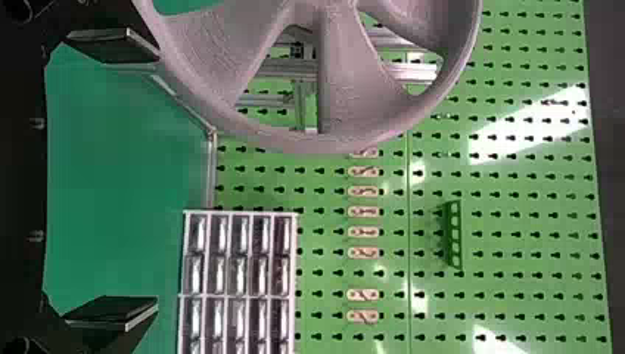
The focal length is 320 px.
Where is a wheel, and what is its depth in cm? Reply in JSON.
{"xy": [215, 40], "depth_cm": 25.1}
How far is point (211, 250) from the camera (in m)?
0.613
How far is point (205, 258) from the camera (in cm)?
60.7
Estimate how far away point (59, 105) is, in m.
0.312
